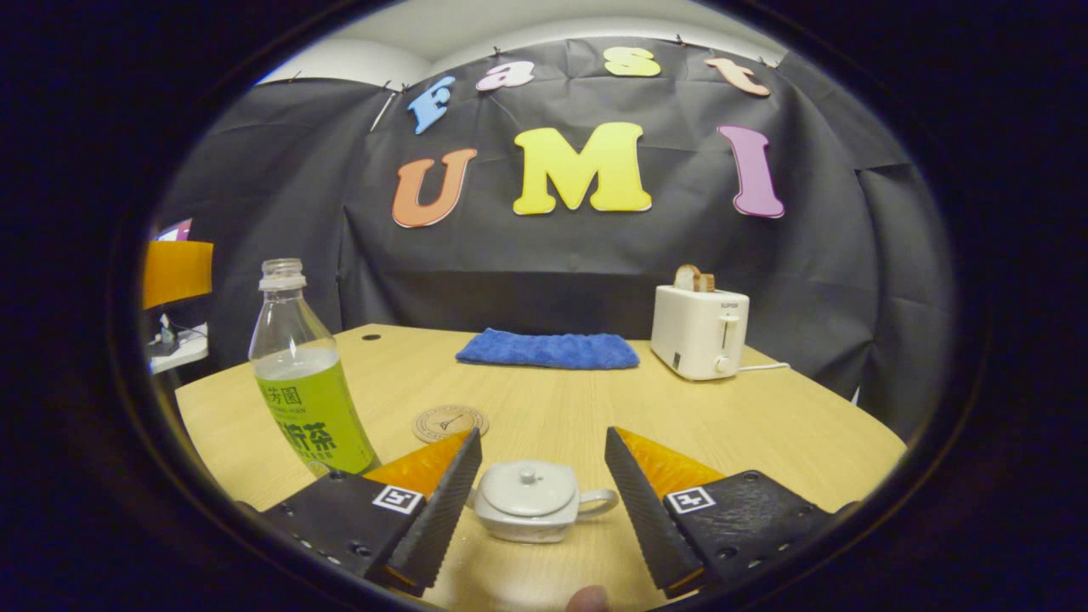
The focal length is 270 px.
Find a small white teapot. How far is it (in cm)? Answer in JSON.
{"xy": [529, 500], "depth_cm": 10.2}
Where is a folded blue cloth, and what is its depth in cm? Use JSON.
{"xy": [548, 349], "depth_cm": 52.4}
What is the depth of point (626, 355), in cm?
49.2
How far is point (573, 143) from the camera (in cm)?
59.3
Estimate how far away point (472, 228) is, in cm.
68.6
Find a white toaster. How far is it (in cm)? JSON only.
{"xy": [699, 330], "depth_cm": 37.5}
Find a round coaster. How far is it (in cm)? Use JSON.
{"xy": [450, 422], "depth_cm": 27.5}
